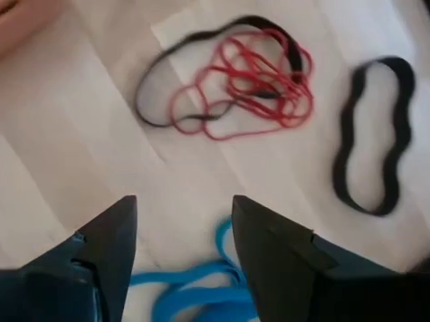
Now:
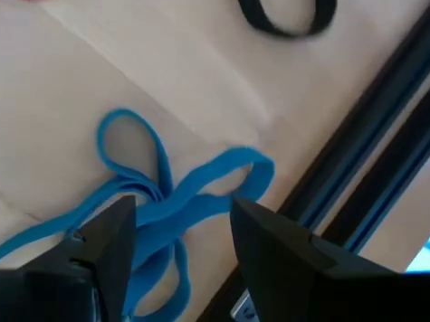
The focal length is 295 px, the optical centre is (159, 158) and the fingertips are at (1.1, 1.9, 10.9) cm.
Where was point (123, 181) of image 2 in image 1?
[225, 265]
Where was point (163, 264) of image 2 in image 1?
out of view
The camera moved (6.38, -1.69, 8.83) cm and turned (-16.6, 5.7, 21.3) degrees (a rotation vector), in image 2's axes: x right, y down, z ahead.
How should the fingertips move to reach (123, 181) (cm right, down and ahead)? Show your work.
Same point in image 1: (225, 265)
Lens distortion: small
Without the rotation = (225, 265) rotated by (16.6, -5.7, -21.3) degrees = (210, 152)
Disparity in x = 210 - 123 = 87 px
Pixels from centre = 210 - 159 = 51 px
Depth = (focal length * move right - pixels from centre * move ahead) / disparity = (295 * 6.38 - 51 * 8.83) / 87 = (1882.1 - 450.33) / 87 = 1431.77 / 87 = 16.5 cm
Right of the camera = (x - centre x) * depth / focal length = (123 - 159) * 16.5 / 295 = -2.0 cm
Down from the camera = (y - centre y) * depth / focal length = (181 - 158) * 16.5 / 295 = 1.3 cm
From the fingertips = (right, down, depth) - fingertips = (-2.0, 1.3, 16.5) - (1.1, 1.9, 10.9) = (-3.1, -0.6, 5.6) cm
Would the fingertips close on that exact spot? no
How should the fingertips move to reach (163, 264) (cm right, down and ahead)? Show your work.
Same point in image 1: out of view, so can't triangulate
Depth by eye: about 17.6 cm
Right of the camera = (x - centre x) * depth / focal length = (163 - 159) * 17.6 / 295 = 0.2 cm
Down from the camera = (y - centre y) * depth / focal length = (264 - 158) * 17.6 / 295 = 6.3 cm
From the fingertips = (right, down, depth) - fingertips = (0.2, 6.3, 17.6) - (1.1, 1.9, 10.9) = (-0.9, 4.4, 6.7) cm
Would the fingertips close on that exact spot? no
